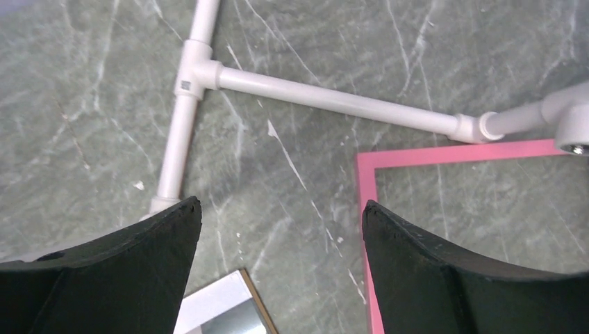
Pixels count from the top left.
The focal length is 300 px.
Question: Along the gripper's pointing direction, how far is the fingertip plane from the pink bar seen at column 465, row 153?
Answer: Something like 0.170 metres.

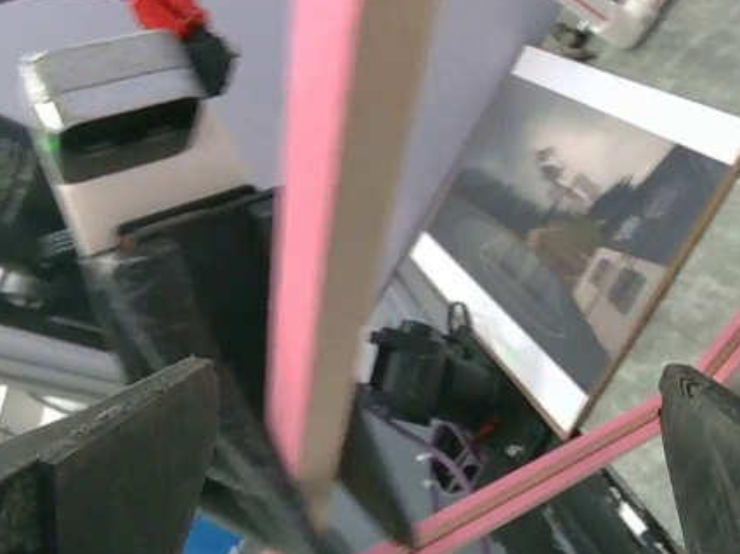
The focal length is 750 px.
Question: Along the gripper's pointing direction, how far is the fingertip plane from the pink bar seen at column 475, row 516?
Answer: Something like 0.048 metres.

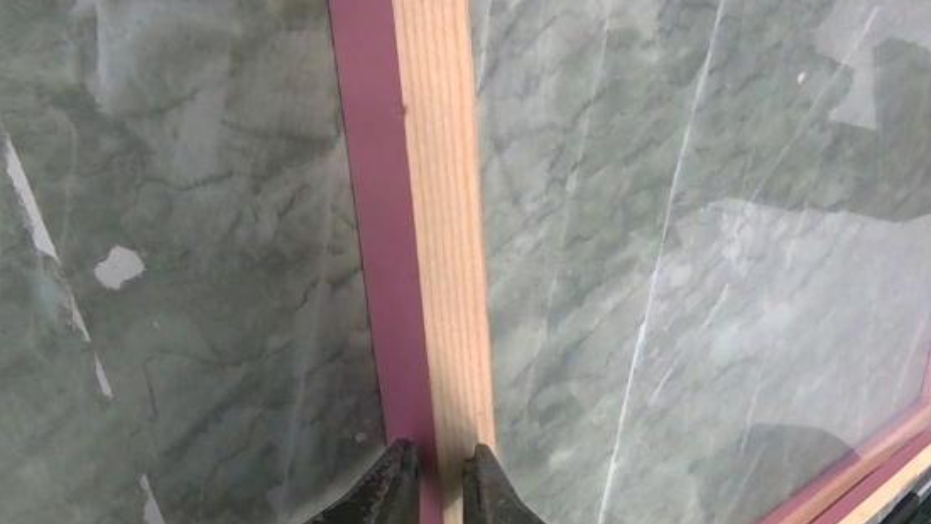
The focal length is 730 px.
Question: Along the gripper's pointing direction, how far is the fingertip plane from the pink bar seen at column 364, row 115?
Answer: Something like 0.035 metres.

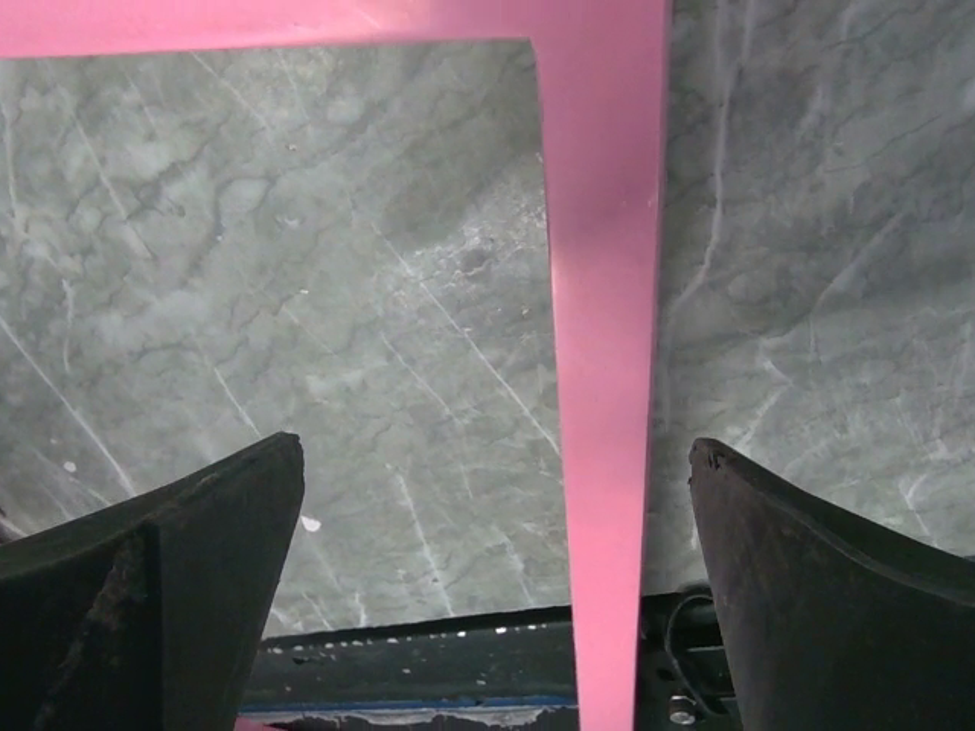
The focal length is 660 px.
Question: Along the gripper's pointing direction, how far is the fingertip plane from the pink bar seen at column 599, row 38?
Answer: Something like 0.045 metres.

